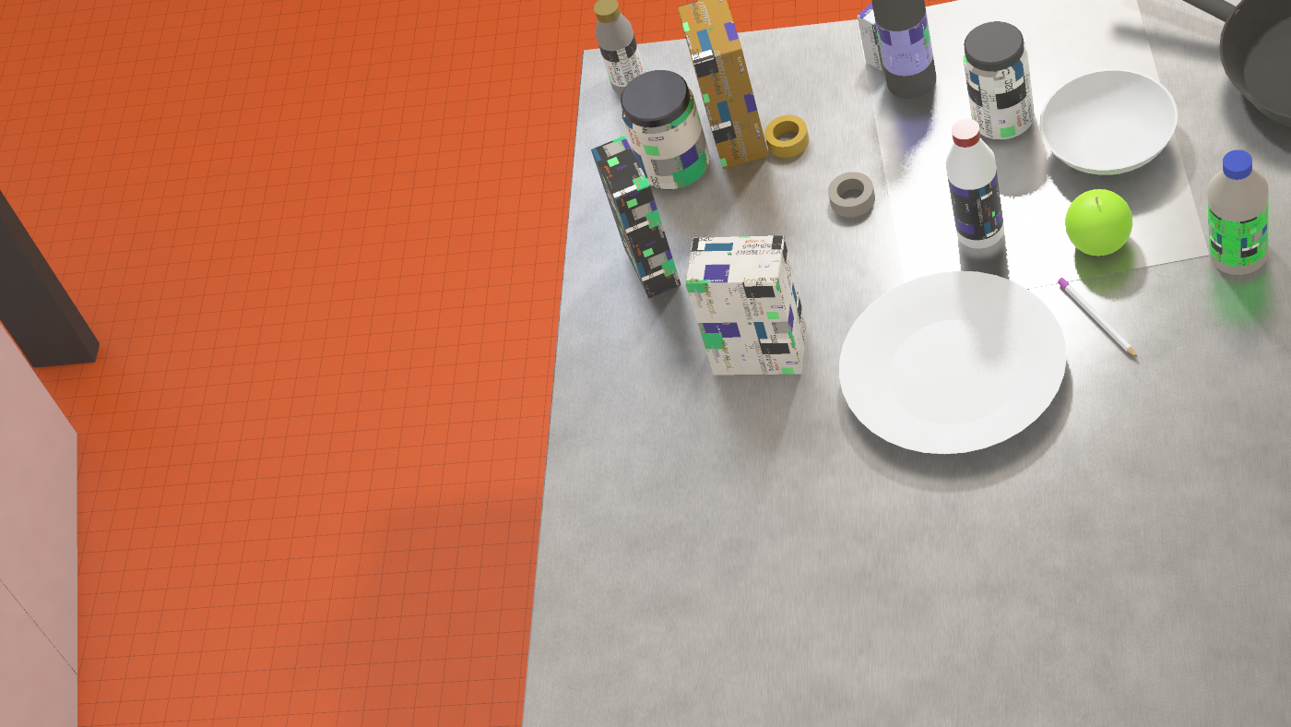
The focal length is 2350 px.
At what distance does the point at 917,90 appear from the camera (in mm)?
2797

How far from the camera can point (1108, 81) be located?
8.916 ft

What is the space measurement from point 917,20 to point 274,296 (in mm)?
1462

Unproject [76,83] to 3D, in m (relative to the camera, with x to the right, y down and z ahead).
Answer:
(-1.021, -0.503, 4.225)

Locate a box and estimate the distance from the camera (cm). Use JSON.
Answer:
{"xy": [723, 81], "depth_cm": 269.1}

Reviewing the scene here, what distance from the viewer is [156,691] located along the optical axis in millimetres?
3404

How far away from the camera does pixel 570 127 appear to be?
3.905 m

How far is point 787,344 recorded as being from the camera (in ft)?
8.389

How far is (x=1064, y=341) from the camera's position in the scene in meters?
2.521

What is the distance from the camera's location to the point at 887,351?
258.5 centimetres

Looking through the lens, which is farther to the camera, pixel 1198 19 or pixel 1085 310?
pixel 1198 19

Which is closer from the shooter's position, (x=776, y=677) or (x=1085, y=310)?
(x=776, y=677)

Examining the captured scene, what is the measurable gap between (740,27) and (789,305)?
59.56 inches

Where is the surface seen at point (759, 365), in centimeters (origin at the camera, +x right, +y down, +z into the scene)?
(12.6, 0.3, 259.6)

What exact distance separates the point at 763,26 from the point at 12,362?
4.423 feet

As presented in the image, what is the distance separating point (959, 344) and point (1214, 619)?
0.433 m

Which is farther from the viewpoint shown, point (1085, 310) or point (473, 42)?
point (473, 42)

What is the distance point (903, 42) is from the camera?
273.2 cm
